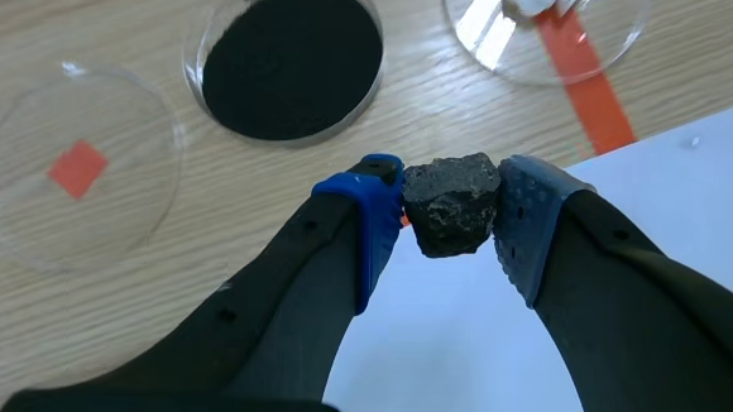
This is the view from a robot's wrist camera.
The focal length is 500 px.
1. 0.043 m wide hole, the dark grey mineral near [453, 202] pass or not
yep
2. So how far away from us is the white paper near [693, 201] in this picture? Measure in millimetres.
I'd estimate 210 mm.
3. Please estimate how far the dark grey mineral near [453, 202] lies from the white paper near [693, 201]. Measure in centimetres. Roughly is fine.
I get 14 cm.
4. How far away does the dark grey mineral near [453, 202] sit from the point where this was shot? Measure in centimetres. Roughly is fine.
The depth is 13 cm.
